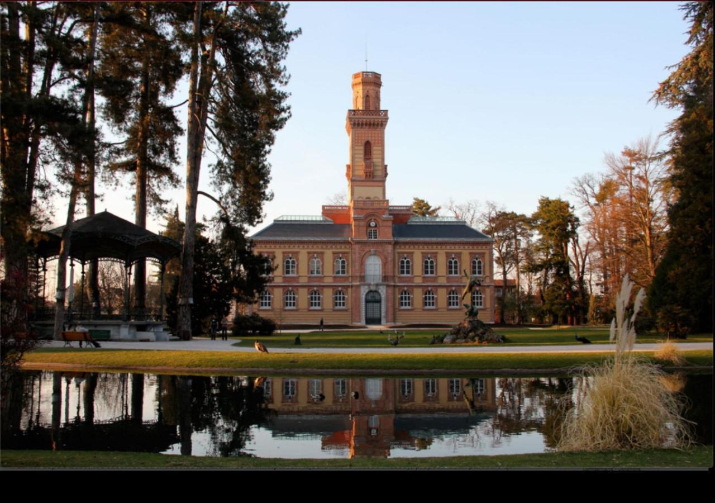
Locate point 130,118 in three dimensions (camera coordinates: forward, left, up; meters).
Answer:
(29.19, 10.53, 6.15)

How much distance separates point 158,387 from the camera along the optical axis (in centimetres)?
1499

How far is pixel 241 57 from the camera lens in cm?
3050

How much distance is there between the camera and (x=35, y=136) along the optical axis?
68.1 feet

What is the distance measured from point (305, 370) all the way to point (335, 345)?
8.43 meters

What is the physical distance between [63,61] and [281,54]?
10445mm

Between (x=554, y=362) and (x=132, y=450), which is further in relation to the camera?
(x=554, y=362)

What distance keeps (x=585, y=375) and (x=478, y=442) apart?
852 centimetres

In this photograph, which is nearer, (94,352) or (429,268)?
(94,352)

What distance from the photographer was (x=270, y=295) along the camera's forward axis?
189 ft

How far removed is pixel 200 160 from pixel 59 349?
1221 cm

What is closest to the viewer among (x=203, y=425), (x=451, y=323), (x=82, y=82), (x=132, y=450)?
(x=132, y=450)

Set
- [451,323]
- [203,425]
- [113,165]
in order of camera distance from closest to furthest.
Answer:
[203,425], [113,165], [451,323]

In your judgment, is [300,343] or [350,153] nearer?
[300,343]

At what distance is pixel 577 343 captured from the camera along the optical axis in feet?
86.7

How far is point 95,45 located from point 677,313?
26.5 meters

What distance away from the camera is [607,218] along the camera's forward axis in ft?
138

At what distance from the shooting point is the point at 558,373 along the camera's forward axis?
1705 cm

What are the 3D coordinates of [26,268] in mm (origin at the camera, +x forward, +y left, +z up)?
(20922, 10997, -566)

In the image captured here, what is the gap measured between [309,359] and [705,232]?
62.1 ft

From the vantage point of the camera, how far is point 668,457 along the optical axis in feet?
24.8

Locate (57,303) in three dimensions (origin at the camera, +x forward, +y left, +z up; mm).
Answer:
(24453, 11638, -2007)

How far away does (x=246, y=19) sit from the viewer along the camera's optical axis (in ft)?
96.3
